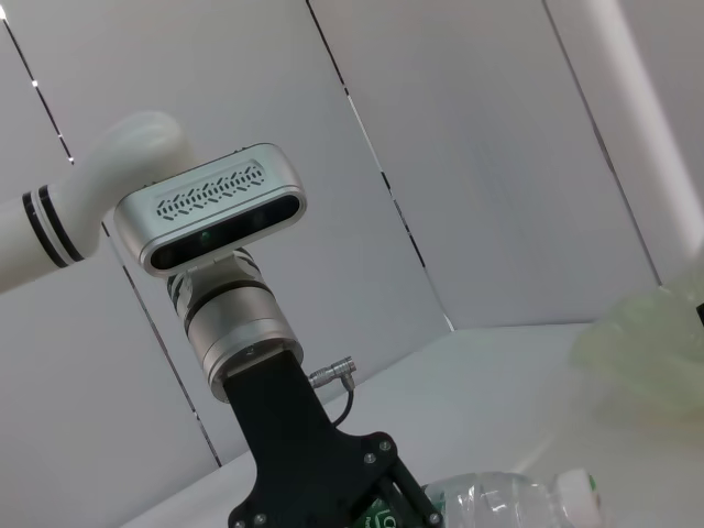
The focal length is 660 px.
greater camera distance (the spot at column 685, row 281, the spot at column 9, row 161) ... the spot at column 9, row 161
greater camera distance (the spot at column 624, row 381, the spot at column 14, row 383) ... the spot at column 14, row 383
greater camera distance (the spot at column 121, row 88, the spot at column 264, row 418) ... the spot at column 121, row 88
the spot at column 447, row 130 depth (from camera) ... 34.2 in
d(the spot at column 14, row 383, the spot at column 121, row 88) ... 15.7 in
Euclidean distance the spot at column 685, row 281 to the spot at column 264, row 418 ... 17.0 in
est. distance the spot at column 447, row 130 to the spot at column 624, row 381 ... 18.5 in
